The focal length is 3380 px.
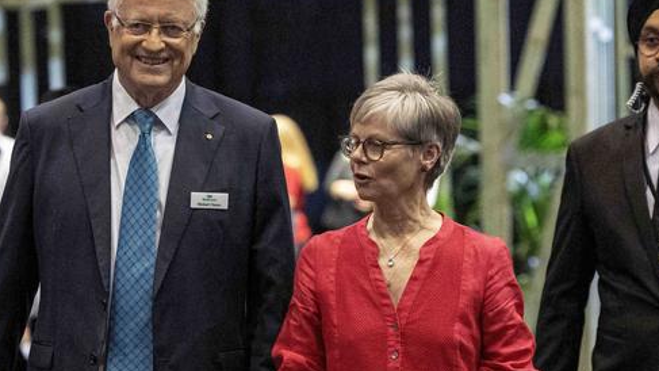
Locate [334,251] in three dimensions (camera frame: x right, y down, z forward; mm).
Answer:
(11, 135, 6928)

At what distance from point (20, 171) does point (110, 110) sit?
228 mm

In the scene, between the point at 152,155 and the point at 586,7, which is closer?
the point at 152,155

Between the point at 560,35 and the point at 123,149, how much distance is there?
16916 millimetres

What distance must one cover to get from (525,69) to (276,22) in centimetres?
919

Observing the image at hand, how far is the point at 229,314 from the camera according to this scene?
6907mm

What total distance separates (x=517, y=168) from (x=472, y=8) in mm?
8285

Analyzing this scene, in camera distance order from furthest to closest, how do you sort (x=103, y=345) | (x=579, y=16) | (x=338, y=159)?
(x=338, y=159) → (x=579, y=16) → (x=103, y=345)

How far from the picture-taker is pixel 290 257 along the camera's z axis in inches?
277

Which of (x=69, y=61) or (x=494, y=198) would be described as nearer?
(x=494, y=198)

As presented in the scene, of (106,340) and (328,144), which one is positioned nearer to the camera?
(106,340)

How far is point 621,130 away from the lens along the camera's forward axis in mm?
7939

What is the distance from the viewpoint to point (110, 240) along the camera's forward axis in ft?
22.3

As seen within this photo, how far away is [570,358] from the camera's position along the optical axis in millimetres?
8027

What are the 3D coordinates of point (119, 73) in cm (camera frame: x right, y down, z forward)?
(-43, -23, 700)

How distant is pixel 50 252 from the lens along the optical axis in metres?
6.90

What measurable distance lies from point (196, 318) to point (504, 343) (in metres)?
0.62

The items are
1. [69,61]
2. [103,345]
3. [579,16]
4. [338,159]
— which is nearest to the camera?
[103,345]

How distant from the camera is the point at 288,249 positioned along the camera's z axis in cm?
701

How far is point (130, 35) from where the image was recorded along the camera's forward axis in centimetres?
676

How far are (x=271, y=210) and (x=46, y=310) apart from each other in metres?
0.51

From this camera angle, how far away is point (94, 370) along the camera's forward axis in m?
6.71

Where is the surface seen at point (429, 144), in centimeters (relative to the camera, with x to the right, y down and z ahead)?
(20, -8, 679)
